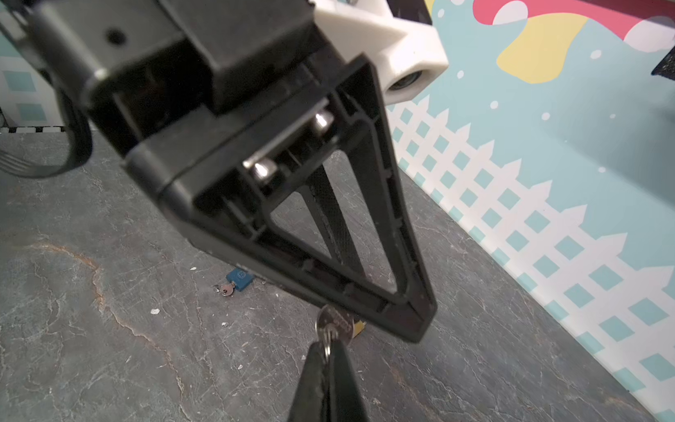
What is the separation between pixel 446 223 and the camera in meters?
0.587

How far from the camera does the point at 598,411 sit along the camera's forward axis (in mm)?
389

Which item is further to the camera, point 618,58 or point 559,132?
point 559,132

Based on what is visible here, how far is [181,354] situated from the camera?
27.1cm

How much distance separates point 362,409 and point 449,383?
13.52 inches

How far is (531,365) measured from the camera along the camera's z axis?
0.406 meters

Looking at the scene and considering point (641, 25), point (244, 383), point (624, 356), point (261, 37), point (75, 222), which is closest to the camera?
point (261, 37)

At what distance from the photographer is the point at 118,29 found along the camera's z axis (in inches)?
1.88

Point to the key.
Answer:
[335, 322]

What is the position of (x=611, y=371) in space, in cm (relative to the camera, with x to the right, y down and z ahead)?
(45.0, 24.6, 47.6)

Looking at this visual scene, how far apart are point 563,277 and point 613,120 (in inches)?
9.93

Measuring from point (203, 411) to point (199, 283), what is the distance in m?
0.127

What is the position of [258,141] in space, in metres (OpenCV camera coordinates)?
(-0.019, -0.015, 0.064)

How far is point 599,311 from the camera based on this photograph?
47.9 centimetres

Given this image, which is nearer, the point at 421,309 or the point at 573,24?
the point at 421,309

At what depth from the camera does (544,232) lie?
520 mm

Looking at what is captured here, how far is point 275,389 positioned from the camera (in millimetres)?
279

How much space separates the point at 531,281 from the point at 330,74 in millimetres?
625
